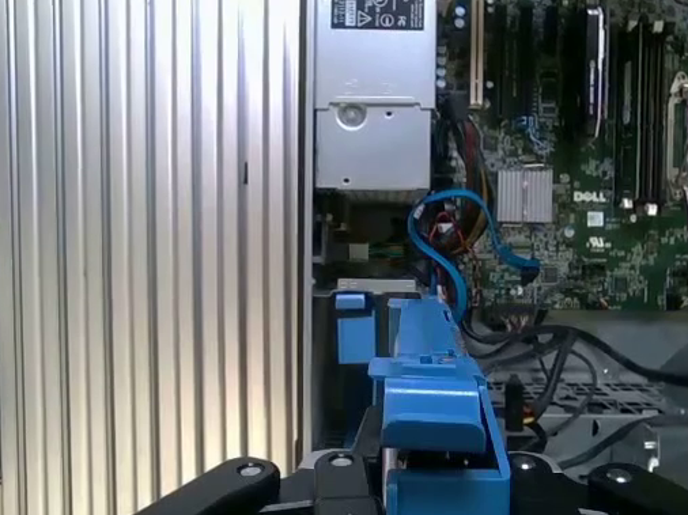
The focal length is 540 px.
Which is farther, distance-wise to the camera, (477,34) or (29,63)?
(29,63)

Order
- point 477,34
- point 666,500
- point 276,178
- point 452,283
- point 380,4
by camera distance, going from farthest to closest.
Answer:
point 276,178 → point 477,34 → point 452,283 → point 380,4 → point 666,500

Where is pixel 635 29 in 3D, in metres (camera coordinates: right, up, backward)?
(0.225, 0.177, -0.401)

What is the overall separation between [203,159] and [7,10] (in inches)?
8.33

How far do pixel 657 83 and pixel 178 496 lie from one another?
452 mm

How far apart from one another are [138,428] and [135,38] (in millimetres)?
330

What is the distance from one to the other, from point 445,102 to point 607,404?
0.799 feet

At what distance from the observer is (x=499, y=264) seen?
1.405 feet

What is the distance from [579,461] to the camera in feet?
1.132

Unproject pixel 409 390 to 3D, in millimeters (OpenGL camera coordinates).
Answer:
(15, -29, -117)

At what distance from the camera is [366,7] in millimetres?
287

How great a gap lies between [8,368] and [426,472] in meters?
0.480

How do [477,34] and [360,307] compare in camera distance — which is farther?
[477,34]

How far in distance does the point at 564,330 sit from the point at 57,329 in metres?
0.426

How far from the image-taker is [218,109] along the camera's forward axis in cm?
46.2

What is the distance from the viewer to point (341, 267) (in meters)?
0.338

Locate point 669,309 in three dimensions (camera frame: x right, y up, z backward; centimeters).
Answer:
(26.5, -4.2, -42.0)

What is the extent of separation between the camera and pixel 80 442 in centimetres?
47.0

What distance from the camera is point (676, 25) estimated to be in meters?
0.409

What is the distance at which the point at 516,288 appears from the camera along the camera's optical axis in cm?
42.8

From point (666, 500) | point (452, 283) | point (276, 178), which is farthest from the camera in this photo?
point (276, 178)

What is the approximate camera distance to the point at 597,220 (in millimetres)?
422

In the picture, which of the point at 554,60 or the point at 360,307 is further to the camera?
the point at 554,60
